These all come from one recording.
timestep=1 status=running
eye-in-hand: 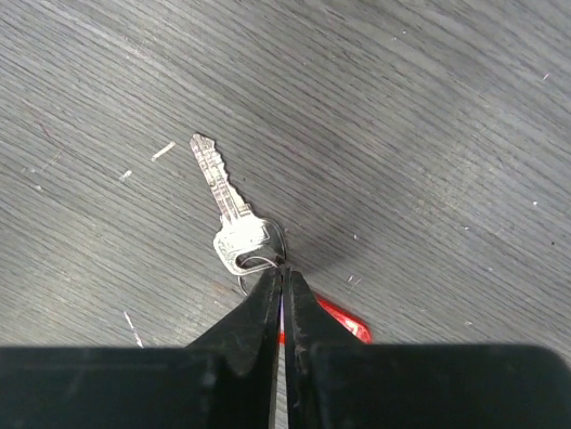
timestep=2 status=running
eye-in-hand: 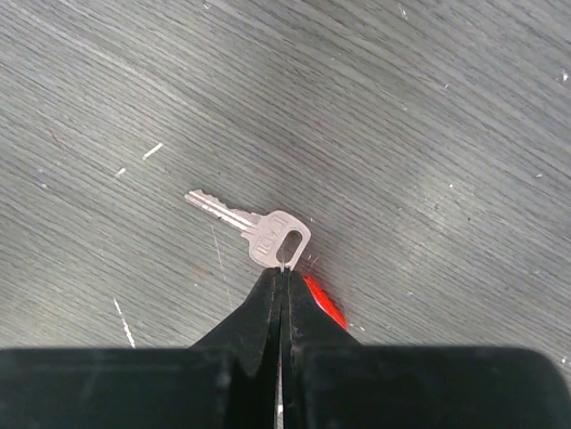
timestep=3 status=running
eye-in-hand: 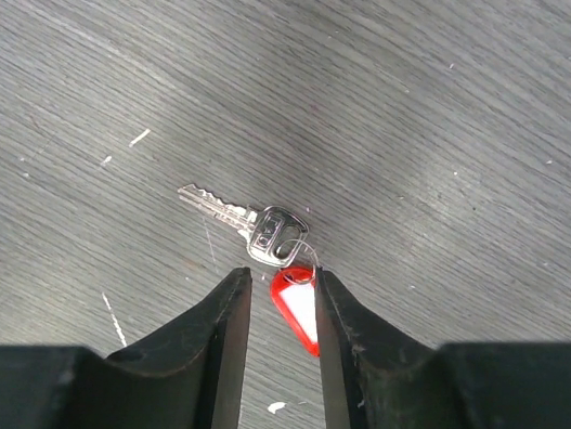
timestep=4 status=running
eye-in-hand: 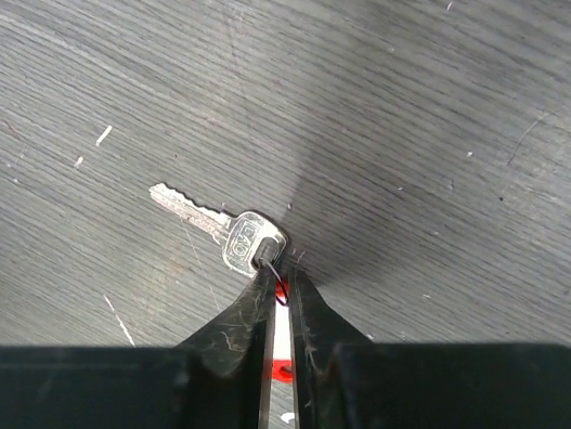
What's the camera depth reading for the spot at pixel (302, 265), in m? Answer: 0.148
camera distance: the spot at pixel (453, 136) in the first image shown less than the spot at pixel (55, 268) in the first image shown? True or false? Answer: True
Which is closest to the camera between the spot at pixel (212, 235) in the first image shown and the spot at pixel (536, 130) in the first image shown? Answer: spot at pixel (536, 130) in the first image shown
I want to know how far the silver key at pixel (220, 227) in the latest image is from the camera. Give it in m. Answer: 0.151
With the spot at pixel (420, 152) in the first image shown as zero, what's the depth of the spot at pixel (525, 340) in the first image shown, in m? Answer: 0.023
